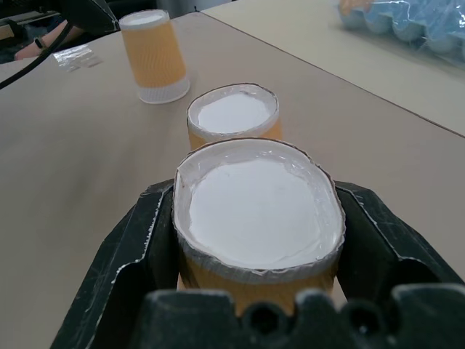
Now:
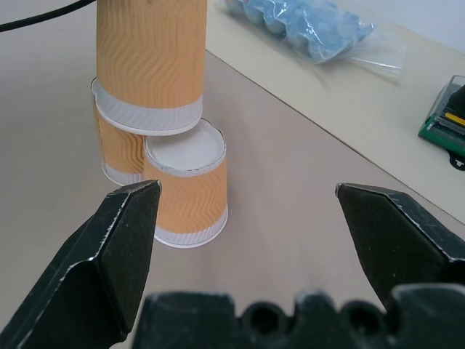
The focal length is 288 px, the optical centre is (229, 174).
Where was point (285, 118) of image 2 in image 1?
[440, 143]
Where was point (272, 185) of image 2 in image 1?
[437, 242]
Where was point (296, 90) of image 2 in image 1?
[449, 106]
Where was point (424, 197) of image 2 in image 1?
out of view
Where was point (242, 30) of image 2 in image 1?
[362, 43]
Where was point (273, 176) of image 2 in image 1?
[435, 227]
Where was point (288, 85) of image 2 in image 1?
[435, 100]
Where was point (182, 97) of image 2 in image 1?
moved
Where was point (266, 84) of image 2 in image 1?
[403, 101]
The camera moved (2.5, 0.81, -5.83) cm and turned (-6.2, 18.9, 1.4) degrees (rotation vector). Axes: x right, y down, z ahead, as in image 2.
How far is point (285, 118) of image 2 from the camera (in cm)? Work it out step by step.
In image 1: (440, 143)
Lens distortion: small
Without the rotation = (440, 143) rotated by (6.2, -18.9, -1.4) degrees = (320, 115)
Disparity in x = 320 - 285 = 35 px
Pixels from centre = 320 - 229 = 91 px
Depth = (focal length · move right - pixels from centre · move ahead) / disparity = (288 · 2.5 - 91 · (-5.83)) / 35 = (720 - (-530.53)) / 35 = 1250.53 / 35 = 35.7 cm
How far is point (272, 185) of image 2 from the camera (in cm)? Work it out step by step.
In image 1: (437, 242)
Lens distortion: small
Without the rotation = (437, 242) rotated by (6.2, -18.9, -1.4) degrees = (315, 199)
Disparity in x = 315 - 272 = 43 px
Pixels from centre = 315 - 229 = 86 px
Depth = (focal length · move right - pixels from centre · move ahead) / disparity = (288 · 2.5 - 86 · (-5.83)) / 43 = (720 - (-501.38)) / 43 = 1221.38 / 43 = 28.4 cm
